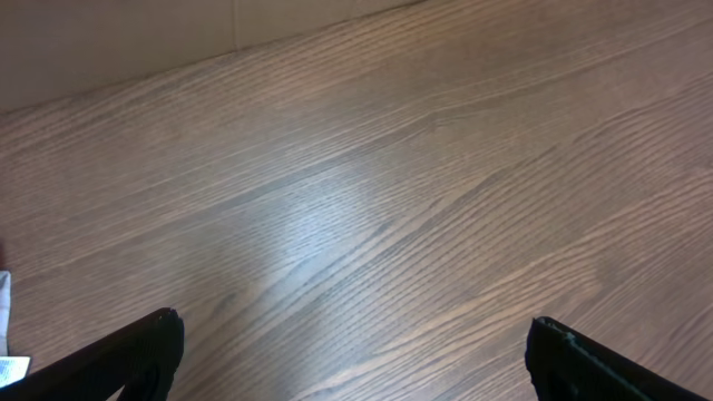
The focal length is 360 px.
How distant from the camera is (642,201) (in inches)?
19.94

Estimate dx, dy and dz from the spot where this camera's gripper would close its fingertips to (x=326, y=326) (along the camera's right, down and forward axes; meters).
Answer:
(-0.031, 0.098, 0.284)

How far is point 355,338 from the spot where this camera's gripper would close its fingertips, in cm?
30.8

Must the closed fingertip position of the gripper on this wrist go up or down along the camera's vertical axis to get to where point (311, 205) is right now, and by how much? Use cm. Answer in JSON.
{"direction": "up", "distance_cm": 2.9}

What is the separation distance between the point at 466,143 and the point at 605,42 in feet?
1.036

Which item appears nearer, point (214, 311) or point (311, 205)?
point (214, 311)

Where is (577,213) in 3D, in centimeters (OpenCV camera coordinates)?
(29.2, 1.6, 47.8)

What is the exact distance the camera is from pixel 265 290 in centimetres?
37.3

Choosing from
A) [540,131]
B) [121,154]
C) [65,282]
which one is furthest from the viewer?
[540,131]

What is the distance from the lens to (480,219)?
0.445m

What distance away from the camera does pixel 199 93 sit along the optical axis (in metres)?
0.402

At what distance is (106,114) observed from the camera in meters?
0.375

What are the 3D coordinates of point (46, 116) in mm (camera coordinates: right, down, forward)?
(-315, -86, 362)

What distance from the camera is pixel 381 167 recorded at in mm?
431

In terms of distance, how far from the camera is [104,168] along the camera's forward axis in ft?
1.194

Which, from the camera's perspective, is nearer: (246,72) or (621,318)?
(246,72)

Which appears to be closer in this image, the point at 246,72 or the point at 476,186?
the point at 246,72

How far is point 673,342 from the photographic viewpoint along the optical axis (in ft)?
1.534

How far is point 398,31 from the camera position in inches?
18.78

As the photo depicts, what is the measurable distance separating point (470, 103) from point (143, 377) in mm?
476

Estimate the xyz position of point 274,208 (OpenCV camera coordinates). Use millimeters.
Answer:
(-90, 8, 393)

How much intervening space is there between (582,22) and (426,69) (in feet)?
0.954

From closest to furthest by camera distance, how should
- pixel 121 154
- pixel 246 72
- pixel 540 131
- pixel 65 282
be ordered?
pixel 65 282
pixel 121 154
pixel 246 72
pixel 540 131

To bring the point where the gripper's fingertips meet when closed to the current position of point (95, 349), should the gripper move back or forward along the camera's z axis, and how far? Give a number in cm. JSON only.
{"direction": "back", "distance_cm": 2.6}

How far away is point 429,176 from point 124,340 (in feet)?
1.303

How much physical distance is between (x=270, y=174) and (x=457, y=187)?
225 mm

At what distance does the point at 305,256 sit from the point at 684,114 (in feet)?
2.052
